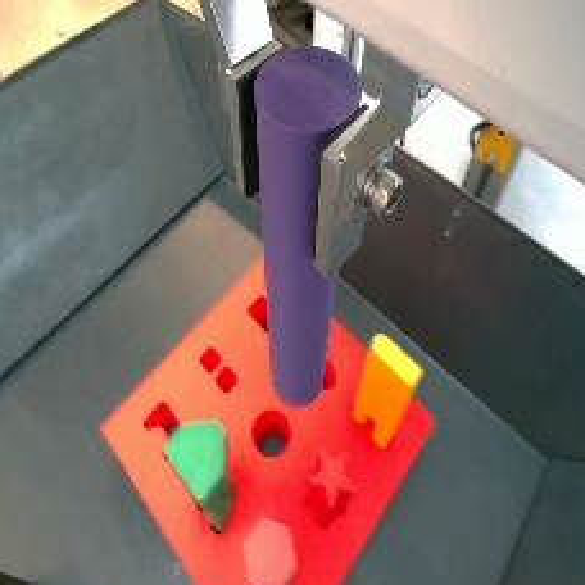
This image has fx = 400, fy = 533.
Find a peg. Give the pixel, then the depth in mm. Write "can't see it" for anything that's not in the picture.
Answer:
(298, 245), 146 millimeters
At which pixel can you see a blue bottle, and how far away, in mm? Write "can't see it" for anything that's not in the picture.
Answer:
can't see it
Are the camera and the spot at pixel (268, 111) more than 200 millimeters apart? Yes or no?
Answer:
no
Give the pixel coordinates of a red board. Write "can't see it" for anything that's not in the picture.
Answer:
(239, 398)
